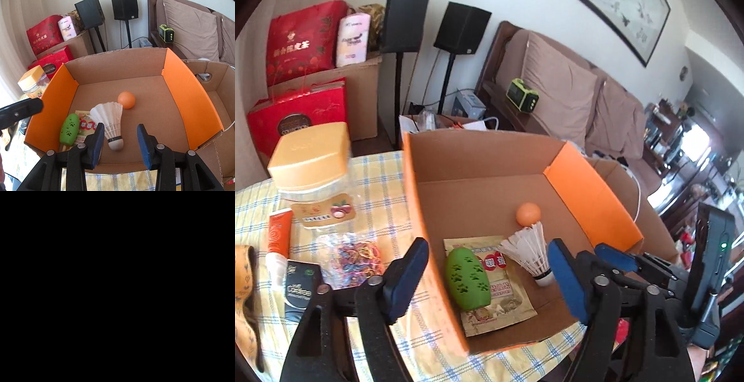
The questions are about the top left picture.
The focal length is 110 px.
Q: Estimate how far from the lens the spot at pixel (210, 72) is. A rough figure will do.
A: 26 centimeters
Q: quick check: the orange ball seen at (127, 99) or the orange-sided cardboard box seen at (189, 94) closer to cam?
A: The orange-sided cardboard box
Q: At what distance from the camera does the white shuttlecock seen at (111, 119) appear? A rough figure will do.
A: 18 centimeters
Q: Which has the larger distance to the camera, the green paw-print toy seen at (69, 129) or the spot at pixel (148, 112)?
A: The spot at pixel (148, 112)
Q: Give me the direct distance from the yellow sachet seen at (84, 119) to the orange-sided cardboard box seen at (189, 94). A rough figure will do.
A: 23 centimeters
Q: Quick one: depth of the yellow sachet seen at (84, 119)? A rough figure will do.
A: 24 centimeters
Q: Is the spot at pixel (33, 76) at a shallower depth than the spot at pixel (122, 33)? Answer yes or no.
A: Yes
Q: What's the distance from my viewpoint to the spot at pixel (50, 110)? A rough figure will do.
A: 20 centimeters
